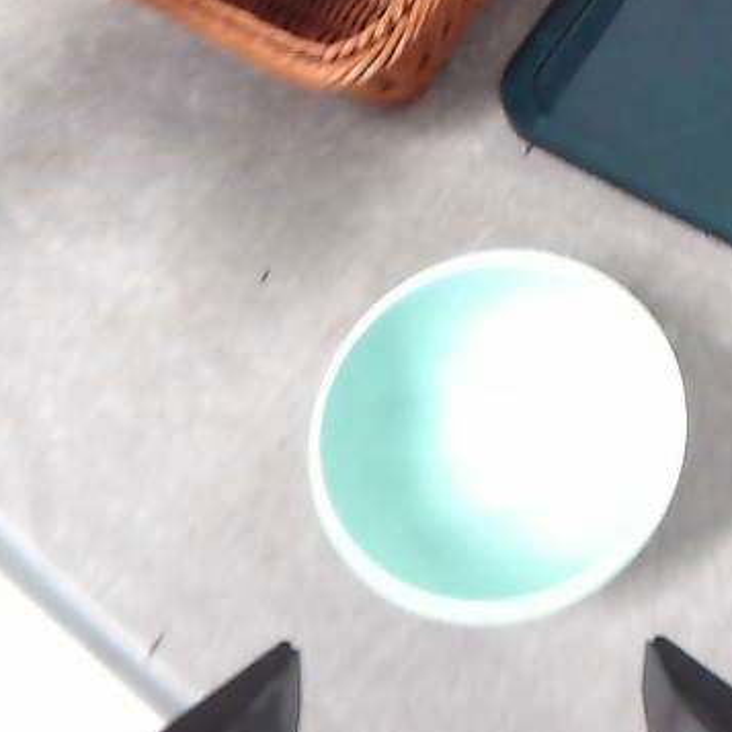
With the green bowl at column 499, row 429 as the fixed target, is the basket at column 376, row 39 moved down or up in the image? Down.
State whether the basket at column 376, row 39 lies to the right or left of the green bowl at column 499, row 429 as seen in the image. Left.
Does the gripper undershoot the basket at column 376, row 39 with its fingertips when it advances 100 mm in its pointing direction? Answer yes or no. Yes.
